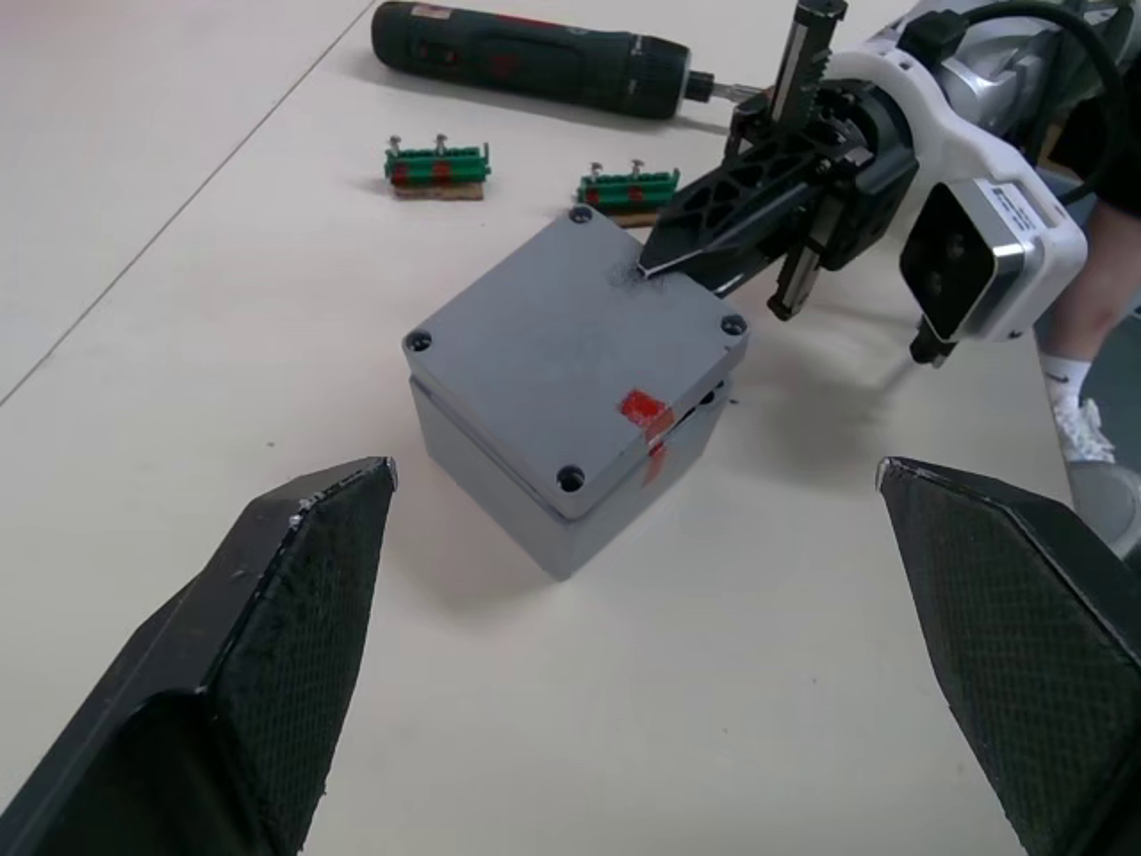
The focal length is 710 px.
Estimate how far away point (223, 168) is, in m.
0.340
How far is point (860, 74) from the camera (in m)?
0.234
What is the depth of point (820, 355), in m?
0.295
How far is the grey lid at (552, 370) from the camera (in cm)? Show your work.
Physical span ≈ 6.8 cm
Opposite edges: (479, 444), (644, 278)
Span in the image = sqrt((644 - 479)^2 + (444 - 278)^2) = 234 px
Distance from the camera = focal length * physical span / span in the image = 710 * 6.8 / 234 = 20.6 cm
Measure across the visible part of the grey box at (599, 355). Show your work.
Physical span ≈ 9.7 cm
Opposite edges: (459, 484), (685, 277)
Span in the image = sqrt((685 - 459)^2 + (484 - 277)^2) = 306 px
